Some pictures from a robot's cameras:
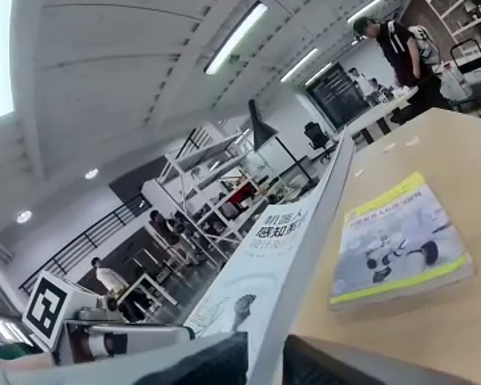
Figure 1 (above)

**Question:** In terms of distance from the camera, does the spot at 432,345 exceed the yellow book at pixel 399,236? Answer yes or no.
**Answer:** no

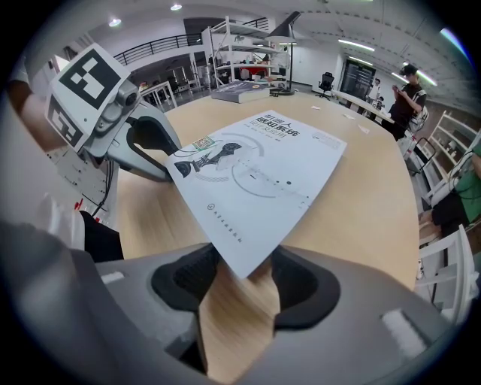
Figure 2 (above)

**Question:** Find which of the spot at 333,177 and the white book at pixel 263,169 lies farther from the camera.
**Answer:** Farther: the spot at 333,177

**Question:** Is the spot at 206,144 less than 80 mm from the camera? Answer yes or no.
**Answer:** no

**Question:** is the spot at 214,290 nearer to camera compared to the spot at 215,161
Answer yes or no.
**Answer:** yes

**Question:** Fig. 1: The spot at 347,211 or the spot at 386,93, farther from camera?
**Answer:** The more distant is the spot at 386,93.

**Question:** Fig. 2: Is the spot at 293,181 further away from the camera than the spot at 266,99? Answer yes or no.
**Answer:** no

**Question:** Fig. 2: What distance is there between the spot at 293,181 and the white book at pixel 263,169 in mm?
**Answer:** Looks like 38 mm.

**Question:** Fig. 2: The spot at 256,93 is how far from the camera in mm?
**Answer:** It's 401 mm away.

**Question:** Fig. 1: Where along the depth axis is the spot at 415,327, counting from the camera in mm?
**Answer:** I'd estimate 126 mm.

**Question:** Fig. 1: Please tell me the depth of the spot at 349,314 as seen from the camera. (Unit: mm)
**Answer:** Roughly 206 mm.

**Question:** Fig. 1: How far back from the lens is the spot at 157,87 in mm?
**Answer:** Around 2815 mm.

